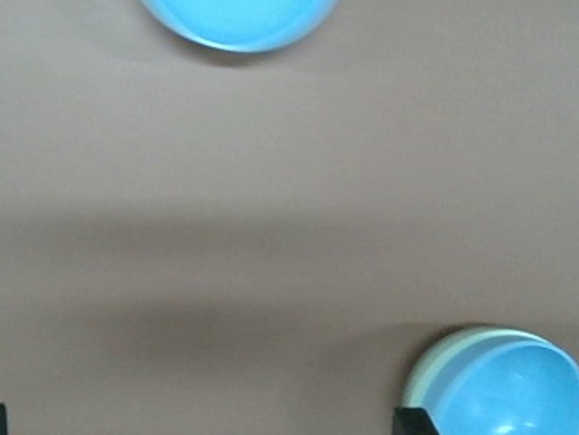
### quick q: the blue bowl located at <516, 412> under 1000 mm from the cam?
Yes.

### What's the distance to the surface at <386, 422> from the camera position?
It's roughly 20.9 in from the lens.

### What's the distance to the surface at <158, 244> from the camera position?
Somewhere near 18.3 in.

